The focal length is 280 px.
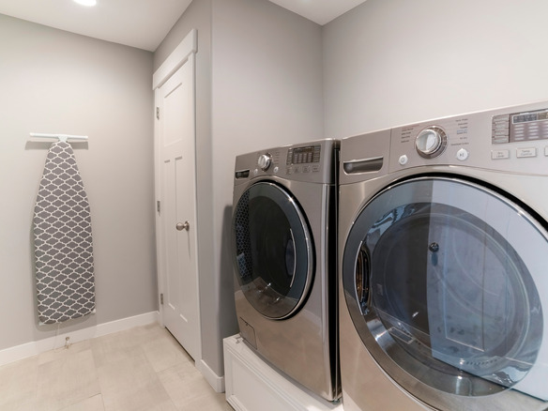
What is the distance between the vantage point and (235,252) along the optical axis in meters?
1.53

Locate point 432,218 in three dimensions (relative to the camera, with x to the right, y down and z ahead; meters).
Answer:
(0.43, 0.03, 0.74)

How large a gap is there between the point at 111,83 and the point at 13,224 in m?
1.36

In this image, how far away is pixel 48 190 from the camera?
2363mm

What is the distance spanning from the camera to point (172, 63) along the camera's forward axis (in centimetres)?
222

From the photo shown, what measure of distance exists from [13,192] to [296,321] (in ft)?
7.92

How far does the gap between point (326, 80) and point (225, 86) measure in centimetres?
86

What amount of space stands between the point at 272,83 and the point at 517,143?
1.59 meters

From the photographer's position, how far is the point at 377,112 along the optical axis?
1794mm

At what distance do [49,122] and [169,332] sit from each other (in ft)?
6.47

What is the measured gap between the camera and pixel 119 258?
8.84ft

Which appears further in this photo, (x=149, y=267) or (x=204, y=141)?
(x=149, y=267)

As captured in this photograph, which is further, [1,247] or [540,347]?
[1,247]

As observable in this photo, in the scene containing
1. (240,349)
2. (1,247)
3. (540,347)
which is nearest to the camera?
(540,347)

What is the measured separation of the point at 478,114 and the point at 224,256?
146 centimetres

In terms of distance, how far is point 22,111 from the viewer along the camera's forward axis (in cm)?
233

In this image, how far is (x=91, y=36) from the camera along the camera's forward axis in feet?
8.27

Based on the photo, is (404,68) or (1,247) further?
(1,247)

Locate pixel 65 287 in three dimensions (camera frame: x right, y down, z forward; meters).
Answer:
(-1.65, 0.66, 2.43)

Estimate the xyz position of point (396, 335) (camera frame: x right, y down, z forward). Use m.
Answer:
(0.38, 0.40, 0.85)

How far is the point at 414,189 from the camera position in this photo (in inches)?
29.9

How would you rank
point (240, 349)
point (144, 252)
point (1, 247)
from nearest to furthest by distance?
point (240, 349)
point (1, 247)
point (144, 252)

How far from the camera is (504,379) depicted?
2.07 ft
